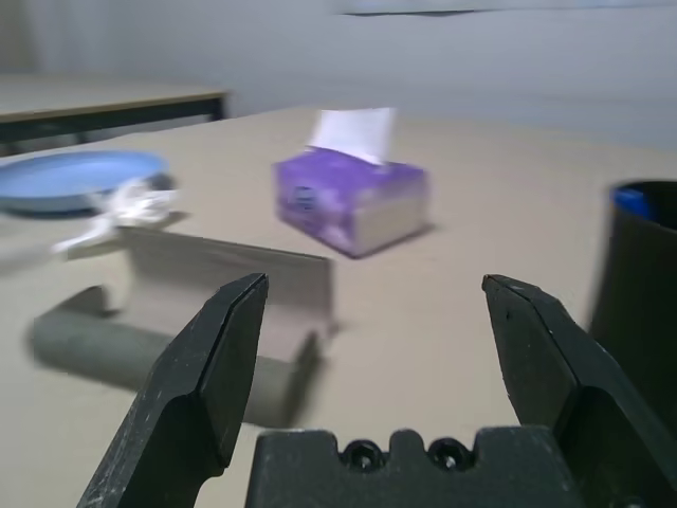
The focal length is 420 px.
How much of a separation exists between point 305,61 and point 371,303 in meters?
1.647

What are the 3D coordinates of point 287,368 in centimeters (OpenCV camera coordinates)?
(-2.2, 5.6, 19.6)

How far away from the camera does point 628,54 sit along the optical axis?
114.9cm

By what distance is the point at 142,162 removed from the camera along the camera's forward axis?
1.803 ft

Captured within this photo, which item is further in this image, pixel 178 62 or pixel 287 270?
pixel 178 62

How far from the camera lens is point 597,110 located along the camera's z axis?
1.234 m

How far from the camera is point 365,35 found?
154.6cm

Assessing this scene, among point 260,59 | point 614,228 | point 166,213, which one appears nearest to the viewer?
point 614,228

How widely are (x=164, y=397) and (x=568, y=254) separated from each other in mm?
400

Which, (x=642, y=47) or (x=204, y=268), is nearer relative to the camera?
(x=204, y=268)

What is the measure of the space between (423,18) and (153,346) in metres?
1.513

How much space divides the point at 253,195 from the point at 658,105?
1.235 metres

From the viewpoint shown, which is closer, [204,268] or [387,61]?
[204,268]

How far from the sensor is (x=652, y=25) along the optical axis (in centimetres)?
110.4

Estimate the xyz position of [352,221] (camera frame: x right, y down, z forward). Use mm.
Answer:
(16, -23, 349)

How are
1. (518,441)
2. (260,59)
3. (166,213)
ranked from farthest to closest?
(260,59) → (166,213) → (518,441)

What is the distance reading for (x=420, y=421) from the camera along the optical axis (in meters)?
0.205

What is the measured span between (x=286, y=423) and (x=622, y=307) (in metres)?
0.153

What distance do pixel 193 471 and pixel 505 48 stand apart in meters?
1.511

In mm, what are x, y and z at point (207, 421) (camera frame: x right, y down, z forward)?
(-25, 34, 81)

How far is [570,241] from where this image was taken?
1.353 ft

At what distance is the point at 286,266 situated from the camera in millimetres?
258

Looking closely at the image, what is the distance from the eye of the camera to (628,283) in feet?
0.517
